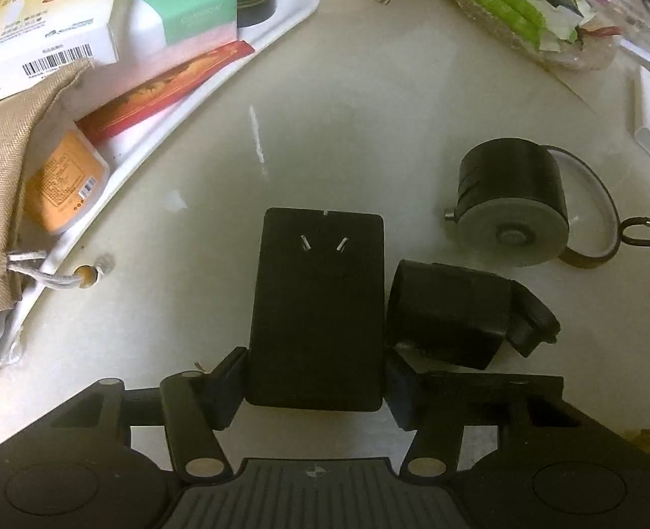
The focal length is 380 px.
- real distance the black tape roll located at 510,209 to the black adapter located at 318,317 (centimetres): 9.5
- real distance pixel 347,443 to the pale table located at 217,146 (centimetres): 17.9
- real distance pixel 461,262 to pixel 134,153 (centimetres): 19.1
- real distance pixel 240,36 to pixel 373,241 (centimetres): 20.7
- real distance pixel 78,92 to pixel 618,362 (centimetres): 36.6
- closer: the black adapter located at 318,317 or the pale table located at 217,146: black adapter
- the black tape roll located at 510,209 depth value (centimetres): 14.9
